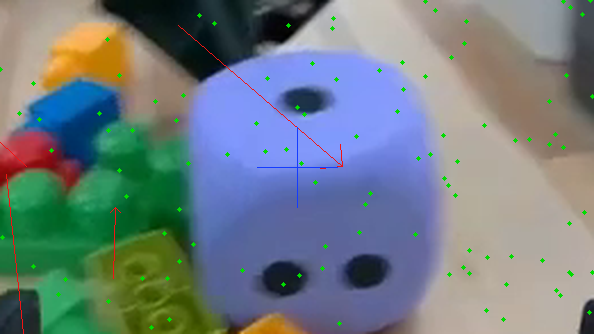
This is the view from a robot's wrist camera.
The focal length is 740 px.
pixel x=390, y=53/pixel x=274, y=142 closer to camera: Pixel x=274, y=142
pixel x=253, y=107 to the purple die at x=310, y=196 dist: 3.9 centimetres
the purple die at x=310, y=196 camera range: 23.3 centimetres
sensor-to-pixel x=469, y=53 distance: 45.8 centimetres
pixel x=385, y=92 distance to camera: 25.5 centimetres
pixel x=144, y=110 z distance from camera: 42.2 centimetres
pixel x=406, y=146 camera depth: 23.9 centimetres
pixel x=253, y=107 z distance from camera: 25.1 centimetres
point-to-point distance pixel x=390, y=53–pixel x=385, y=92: 21.3 centimetres
